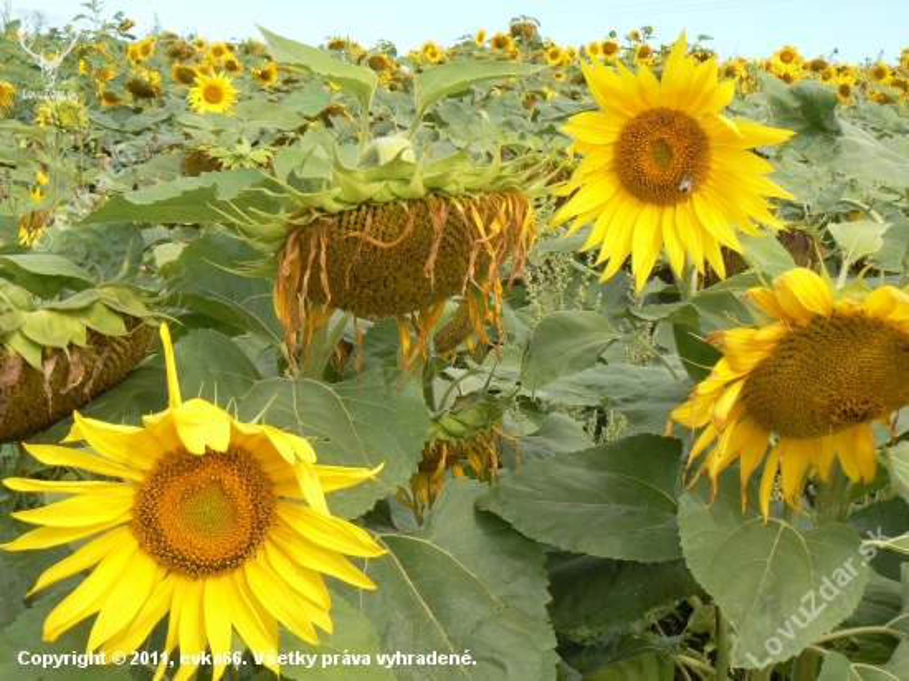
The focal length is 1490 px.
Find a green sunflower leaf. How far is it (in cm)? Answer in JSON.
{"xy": [599, 500], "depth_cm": 130.9}
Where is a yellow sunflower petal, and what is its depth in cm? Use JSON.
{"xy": [81, 461], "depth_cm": 99.9}
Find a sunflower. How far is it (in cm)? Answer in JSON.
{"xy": [666, 166], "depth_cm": 140.5}
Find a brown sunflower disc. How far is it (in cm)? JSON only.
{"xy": [395, 255], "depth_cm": 110.5}
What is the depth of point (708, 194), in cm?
140.5
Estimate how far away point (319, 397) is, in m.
1.17
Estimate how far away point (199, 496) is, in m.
1.03
